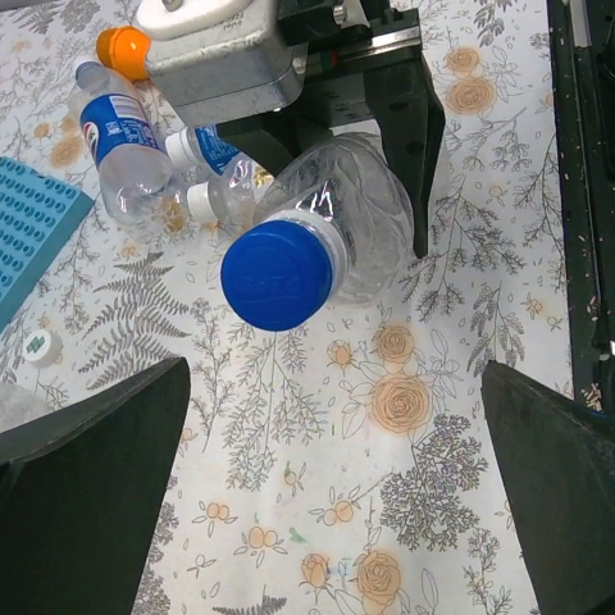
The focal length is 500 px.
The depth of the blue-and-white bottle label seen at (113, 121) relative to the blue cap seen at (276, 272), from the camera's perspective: farther.
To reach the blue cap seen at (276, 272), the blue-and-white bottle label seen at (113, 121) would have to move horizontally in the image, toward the right.
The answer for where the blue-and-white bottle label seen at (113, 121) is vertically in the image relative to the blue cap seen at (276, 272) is up.
